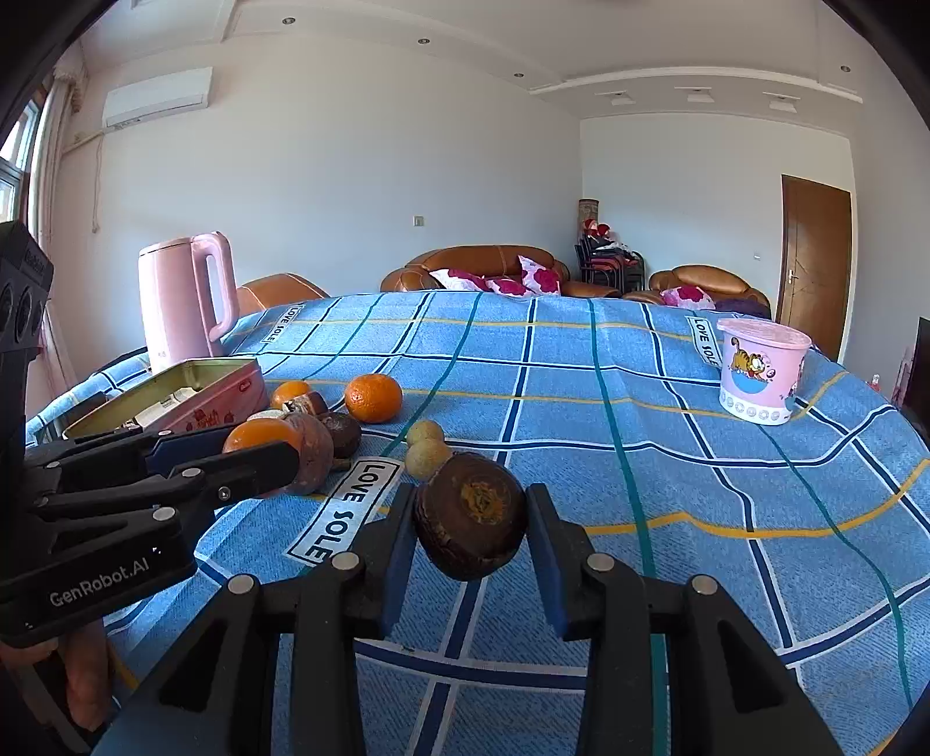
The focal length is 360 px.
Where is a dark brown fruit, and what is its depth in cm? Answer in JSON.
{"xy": [471, 516], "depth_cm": 9.9}
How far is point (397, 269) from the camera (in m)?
2.668
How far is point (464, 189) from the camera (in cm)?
285.2
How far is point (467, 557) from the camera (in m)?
0.092
